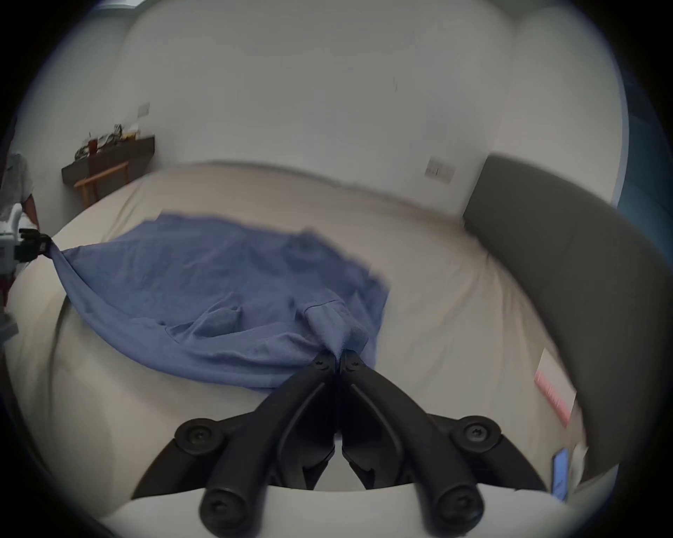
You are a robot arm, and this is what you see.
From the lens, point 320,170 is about 42.6 inches away.
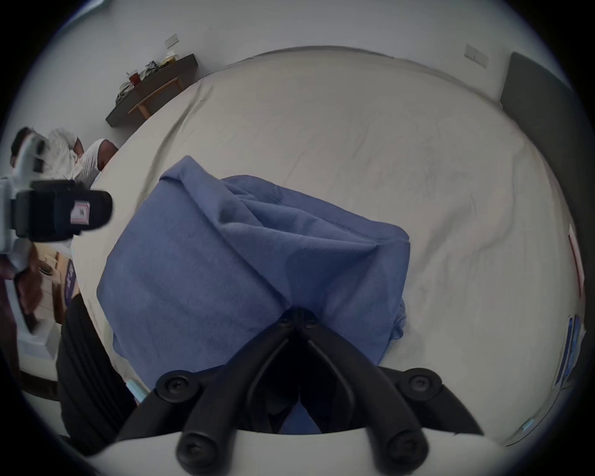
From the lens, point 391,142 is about 7.2 inches away.
